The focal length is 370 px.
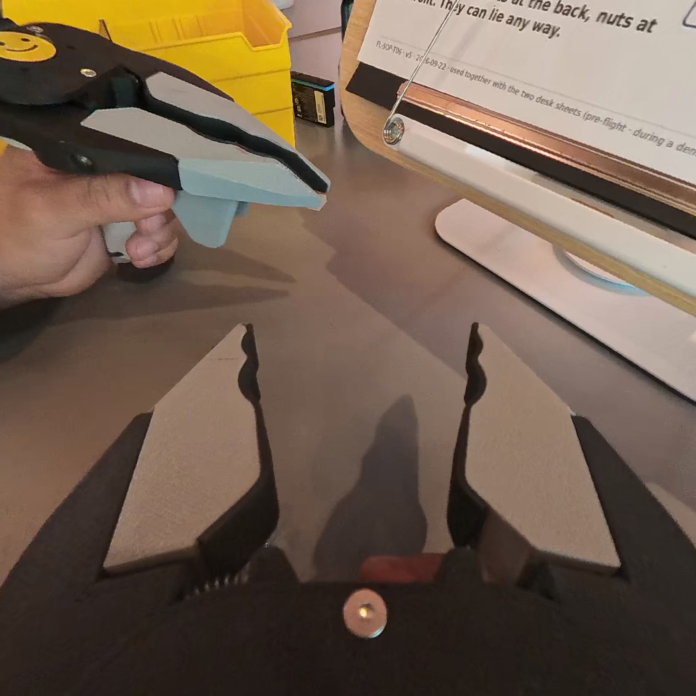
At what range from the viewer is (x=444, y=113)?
179 mm

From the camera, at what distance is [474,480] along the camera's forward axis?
0.234 feet

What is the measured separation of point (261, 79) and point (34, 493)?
0.30 meters

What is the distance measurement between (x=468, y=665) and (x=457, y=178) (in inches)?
6.71

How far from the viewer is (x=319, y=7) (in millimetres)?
687

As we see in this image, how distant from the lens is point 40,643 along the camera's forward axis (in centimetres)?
5.1

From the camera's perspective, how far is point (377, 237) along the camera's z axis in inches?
11.15

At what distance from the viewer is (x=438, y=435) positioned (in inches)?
7.21

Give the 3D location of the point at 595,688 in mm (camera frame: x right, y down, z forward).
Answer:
(29, 40, 41)

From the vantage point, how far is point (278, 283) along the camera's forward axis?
0.852 ft

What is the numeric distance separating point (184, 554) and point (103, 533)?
0.051 ft

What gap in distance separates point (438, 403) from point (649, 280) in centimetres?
10.4

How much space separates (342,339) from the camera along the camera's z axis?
22.5 cm

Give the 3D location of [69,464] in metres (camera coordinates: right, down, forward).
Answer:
(-0.136, 0.058, 0.188)

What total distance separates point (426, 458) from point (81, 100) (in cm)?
22.4

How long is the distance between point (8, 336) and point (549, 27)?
33.1 cm

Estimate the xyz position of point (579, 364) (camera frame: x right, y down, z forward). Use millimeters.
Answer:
(131, 10, 202)

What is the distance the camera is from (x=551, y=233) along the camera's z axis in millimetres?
161
